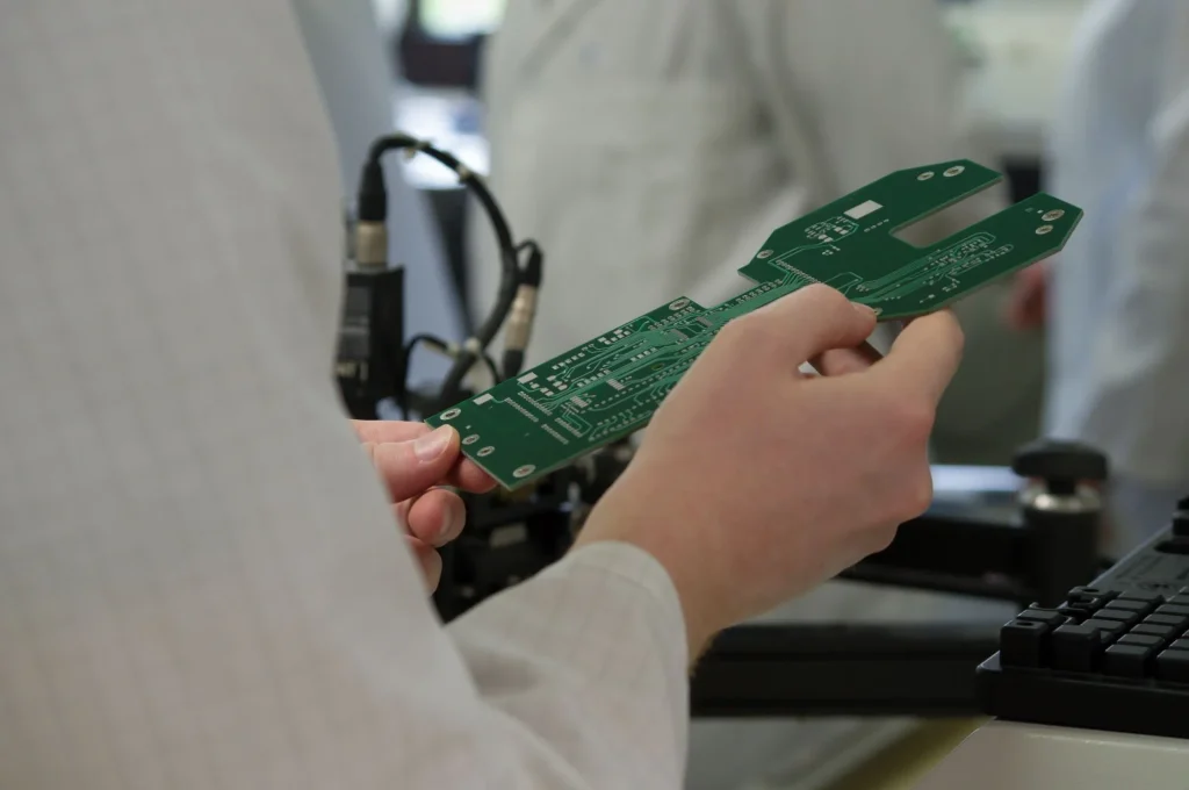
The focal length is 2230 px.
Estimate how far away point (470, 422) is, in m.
0.839
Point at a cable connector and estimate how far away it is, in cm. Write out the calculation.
Pixel: (523, 310)
Endpoints: (509, 378), (535, 243)
Size in pixels = √((535 − 509)² + (378 − 243)²) = 137 px
Actual size ≈ 7.0 cm
Depth = focal length × actual size ÷ size in pixels = 2230 × 7.0 ÷ 137 = 113.9 cm
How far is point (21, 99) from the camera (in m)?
0.692
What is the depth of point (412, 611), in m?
0.719
